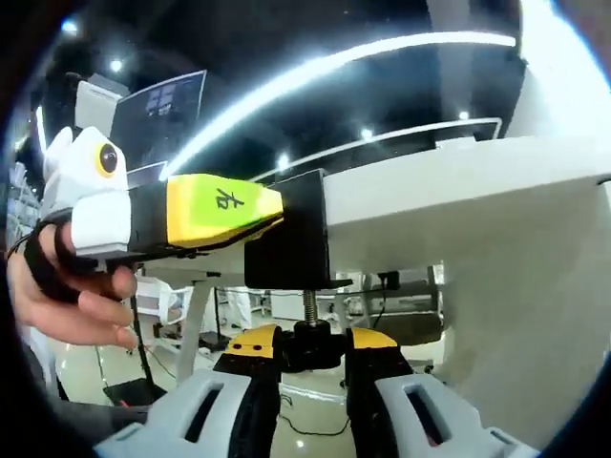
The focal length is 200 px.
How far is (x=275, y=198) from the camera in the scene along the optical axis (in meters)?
0.085

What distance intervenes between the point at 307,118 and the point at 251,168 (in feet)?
5.524

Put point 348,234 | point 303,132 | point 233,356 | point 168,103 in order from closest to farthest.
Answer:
1. point 233,356
2. point 348,234
3. point 168,103
4. point 303,132

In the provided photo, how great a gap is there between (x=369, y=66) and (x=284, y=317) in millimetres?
3896

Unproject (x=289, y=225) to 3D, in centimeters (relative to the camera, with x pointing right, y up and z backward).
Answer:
(-1.2, 0.2, -9.1)

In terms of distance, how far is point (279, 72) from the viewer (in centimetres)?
192.3

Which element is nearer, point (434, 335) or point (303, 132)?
point (434, 335)

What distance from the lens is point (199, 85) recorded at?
60.8cm

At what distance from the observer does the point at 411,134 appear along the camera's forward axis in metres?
2.854

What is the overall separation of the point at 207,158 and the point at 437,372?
14.594 ft

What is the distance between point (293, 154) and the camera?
3545 mm

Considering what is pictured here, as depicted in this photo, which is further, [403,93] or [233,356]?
[403,93]

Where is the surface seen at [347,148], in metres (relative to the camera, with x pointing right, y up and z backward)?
(0.533, 1.377, -3.182)

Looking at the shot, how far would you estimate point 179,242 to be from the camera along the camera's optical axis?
0.201ft

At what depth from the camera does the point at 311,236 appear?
0.085 m

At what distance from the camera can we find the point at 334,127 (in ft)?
9.717

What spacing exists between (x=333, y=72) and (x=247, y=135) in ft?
5.677
